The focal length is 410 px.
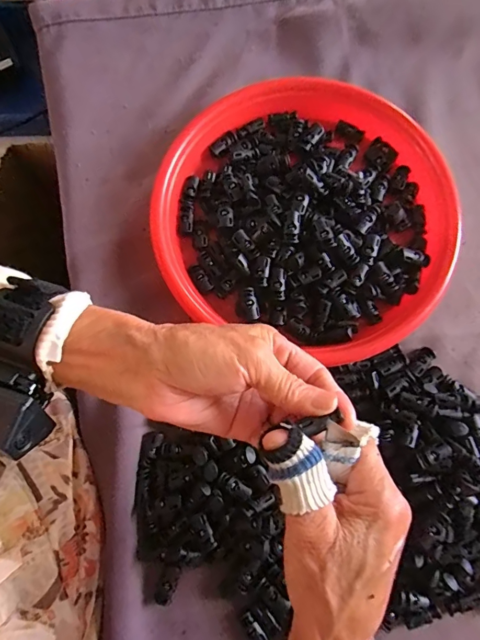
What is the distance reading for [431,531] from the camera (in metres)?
0.29

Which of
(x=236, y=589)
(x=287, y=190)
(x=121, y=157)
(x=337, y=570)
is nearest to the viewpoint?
(x=337, y=570)

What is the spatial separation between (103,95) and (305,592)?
1.434 ft

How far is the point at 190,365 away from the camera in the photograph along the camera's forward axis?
0.21 metres

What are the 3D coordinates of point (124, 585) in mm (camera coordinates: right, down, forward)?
(-87, 200, 309)

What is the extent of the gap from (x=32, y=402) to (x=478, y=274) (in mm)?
363

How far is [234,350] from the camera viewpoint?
21.6cm

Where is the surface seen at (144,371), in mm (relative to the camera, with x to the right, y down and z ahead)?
(-52, 28, 223)

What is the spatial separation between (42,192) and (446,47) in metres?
0.63

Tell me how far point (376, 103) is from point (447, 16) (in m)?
0.12

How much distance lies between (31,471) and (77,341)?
0.13m

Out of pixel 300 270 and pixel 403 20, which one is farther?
pixel 403 20

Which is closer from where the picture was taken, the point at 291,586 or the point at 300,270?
the point at 291,586

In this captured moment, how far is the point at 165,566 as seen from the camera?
0.31m

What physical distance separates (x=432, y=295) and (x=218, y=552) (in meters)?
0.26

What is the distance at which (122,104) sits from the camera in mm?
397

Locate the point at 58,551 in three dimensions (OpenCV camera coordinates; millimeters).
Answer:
(-124, 158, 280)

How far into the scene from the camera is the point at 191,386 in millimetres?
217

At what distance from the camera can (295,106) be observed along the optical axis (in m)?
0.38

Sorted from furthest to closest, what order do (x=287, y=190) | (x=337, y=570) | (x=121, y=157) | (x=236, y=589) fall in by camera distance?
(x=121, y=157)
(x=287, y=190)
(x=236, y=589)
(x=337, y=570)

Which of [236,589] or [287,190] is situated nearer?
[236,589]

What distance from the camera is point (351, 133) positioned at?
384mm

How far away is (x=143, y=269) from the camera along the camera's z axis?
360 mm
